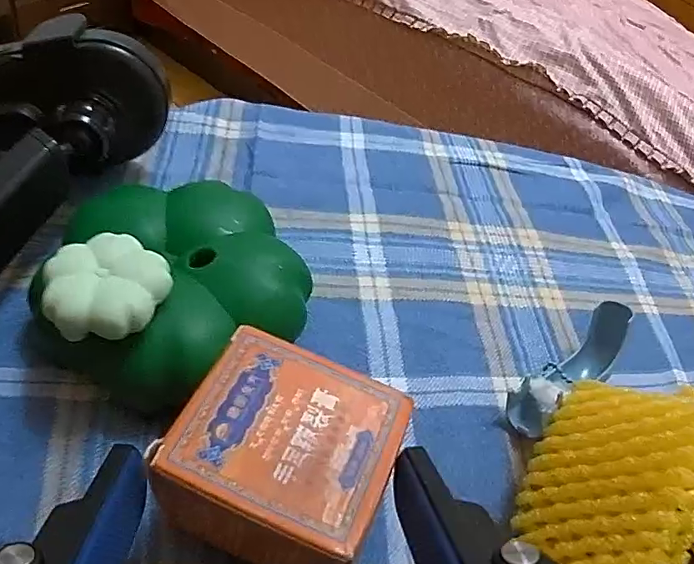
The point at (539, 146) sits 73 centimeters from the camera.
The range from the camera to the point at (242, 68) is 119 centimeters.
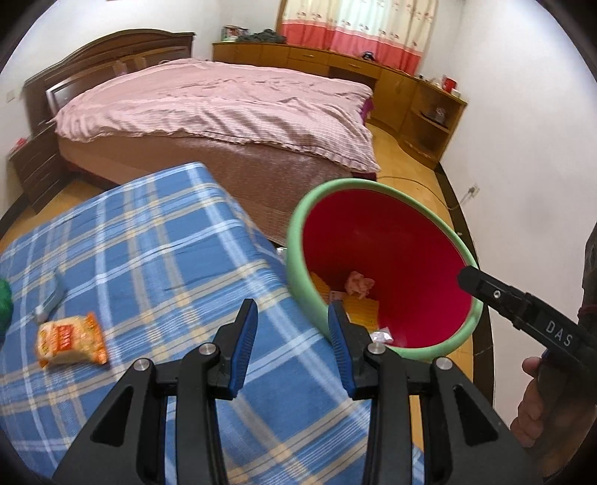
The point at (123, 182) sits 84 centimeters from the camera.
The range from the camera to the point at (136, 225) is 23 centimeters.
